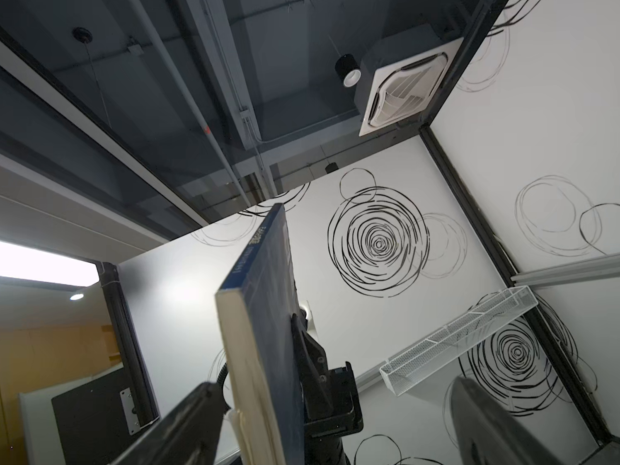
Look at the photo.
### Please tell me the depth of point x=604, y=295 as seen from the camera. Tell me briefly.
57.1 cm, roughly.

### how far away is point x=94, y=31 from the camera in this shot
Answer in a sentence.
It's roughly 213.8 cm from the lens.

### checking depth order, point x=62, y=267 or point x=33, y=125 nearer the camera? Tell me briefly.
Going with point x=62, y=267.

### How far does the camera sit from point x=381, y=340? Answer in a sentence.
The camera is 75.5 cm from point x=381, y=340.

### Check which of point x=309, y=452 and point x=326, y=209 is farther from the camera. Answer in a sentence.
Point x=326, y=209 is further.

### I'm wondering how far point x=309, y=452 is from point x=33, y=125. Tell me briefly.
~301.3 cm

